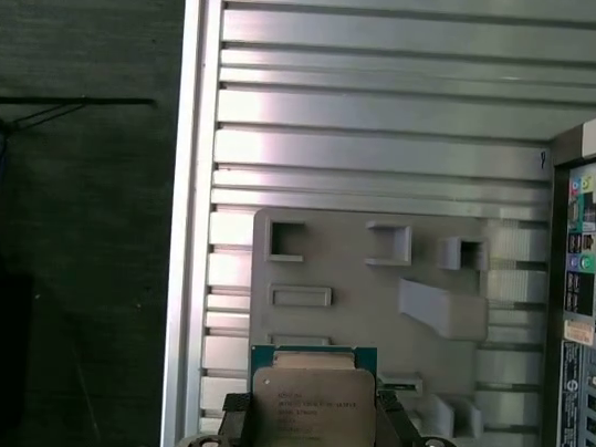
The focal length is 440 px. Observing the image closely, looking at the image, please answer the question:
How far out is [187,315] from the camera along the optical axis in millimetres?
424

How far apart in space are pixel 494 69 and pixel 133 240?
1.084 m

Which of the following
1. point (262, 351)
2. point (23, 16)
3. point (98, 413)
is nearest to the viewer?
point (262, 351)

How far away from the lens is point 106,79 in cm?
129.8

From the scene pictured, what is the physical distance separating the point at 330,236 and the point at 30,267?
1.173m

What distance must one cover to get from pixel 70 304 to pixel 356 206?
1119 millimetres

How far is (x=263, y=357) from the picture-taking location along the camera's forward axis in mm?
158

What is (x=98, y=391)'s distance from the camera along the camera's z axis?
123.4 centimetres

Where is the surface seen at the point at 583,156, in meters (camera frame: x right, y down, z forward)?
(0.243, -0.057, 0.379)

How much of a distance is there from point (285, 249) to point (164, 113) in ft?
3.324

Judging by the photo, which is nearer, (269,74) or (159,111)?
(269,74)

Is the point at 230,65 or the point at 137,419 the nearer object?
the point at 230,65

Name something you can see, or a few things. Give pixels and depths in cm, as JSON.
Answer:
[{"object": "holder", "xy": [377, 289], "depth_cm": 41.8}]

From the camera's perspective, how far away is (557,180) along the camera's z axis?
0.417 meters

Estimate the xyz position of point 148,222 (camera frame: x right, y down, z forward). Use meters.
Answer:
(-0.435, -0.001, 1.268)

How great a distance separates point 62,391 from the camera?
4.039ft

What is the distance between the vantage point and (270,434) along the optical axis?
14.9cm

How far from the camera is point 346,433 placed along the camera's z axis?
0.488ft
